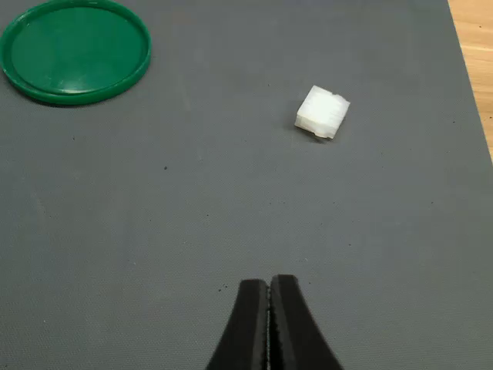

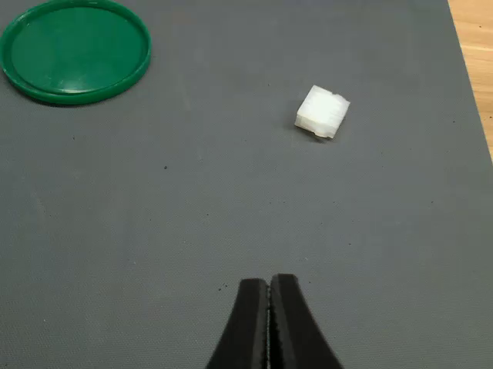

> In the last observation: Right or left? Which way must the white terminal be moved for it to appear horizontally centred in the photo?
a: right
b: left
b: left
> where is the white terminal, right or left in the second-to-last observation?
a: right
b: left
a: right
